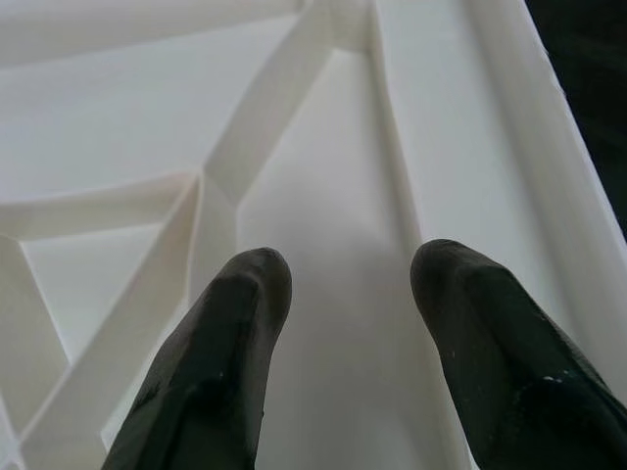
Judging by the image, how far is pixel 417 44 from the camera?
0.158 m

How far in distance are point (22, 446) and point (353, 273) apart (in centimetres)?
10.5

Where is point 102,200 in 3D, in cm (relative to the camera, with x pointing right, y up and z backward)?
(-7.7, 1.2, -14.2)

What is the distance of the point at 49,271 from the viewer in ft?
0.476

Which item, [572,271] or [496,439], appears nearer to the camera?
[496,439]

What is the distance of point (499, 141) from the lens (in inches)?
5.47

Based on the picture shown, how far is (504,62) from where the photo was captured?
0.146 meters

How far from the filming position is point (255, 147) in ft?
0.492

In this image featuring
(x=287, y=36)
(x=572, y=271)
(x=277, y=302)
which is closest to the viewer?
(x=277, y=302)

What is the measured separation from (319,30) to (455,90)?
0.059 m

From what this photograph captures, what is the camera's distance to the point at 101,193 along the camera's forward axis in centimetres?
14.1

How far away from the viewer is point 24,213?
145mm

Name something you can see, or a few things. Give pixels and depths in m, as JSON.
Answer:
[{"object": "ribbed underside", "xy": [332, 175], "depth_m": 0.148}]

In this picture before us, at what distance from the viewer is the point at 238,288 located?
0.073 metres

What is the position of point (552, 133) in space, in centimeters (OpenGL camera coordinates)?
(7.5, 3.2, -12.6)

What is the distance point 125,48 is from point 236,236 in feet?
0.358

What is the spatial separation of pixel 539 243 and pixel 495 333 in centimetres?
7.4

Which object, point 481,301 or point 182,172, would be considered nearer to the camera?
point 481,301
